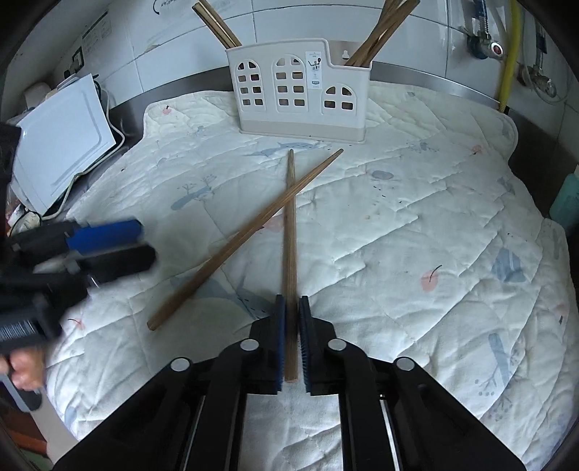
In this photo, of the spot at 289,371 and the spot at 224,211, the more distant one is the spot at 224,211.
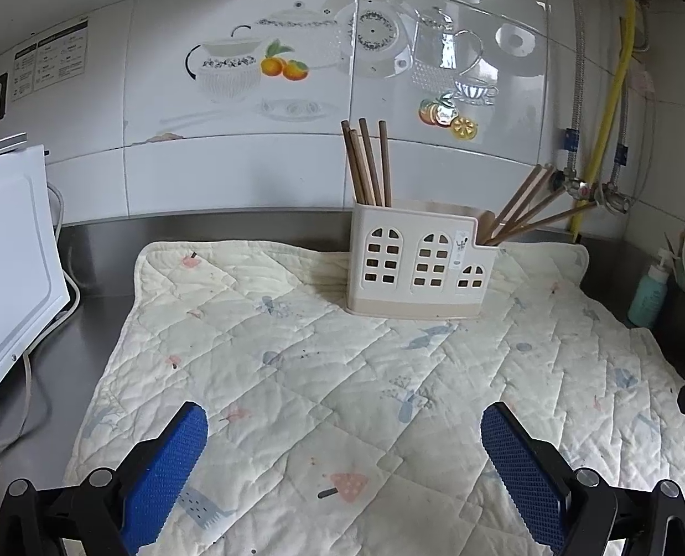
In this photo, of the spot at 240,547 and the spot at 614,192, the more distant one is the spot at 614,192.
